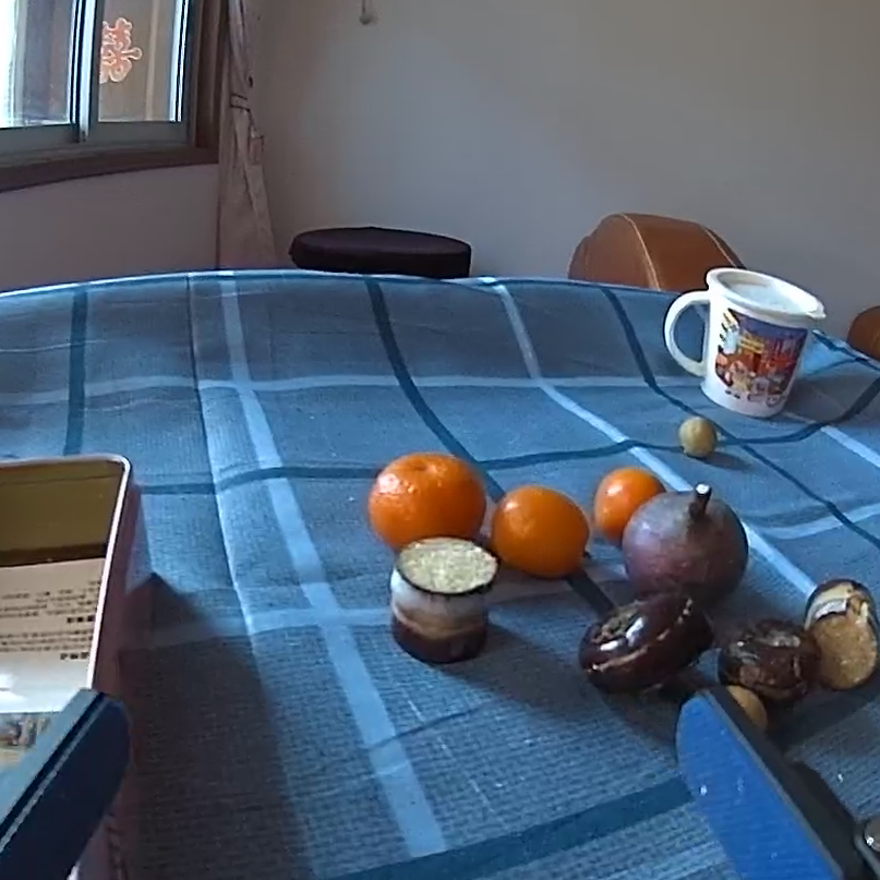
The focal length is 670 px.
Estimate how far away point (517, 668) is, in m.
0.220
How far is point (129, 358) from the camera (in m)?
0.382
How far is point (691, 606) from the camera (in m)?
0.197
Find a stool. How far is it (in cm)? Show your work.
Position in the image: (344, 248)
Edge pixels: (291, 245), (470, 257)
Span in the image = √((470 − 291)² + (257 − 245)²) = 179 px
Actual span ≈ 58.0 cm
Distance from the camera = focal length × actual span / span in the image = 670 × 58.0 / 179 = 217.1 cm
